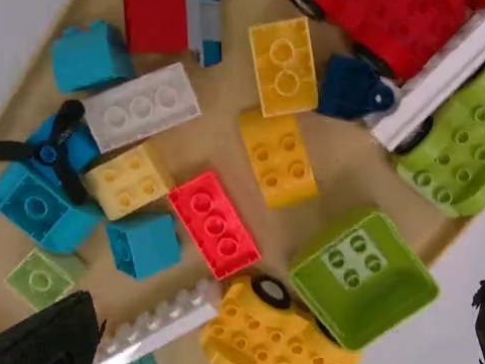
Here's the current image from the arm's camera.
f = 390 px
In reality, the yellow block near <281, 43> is 0.032 meters wide.
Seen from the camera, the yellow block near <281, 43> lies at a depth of 0.211 meters.
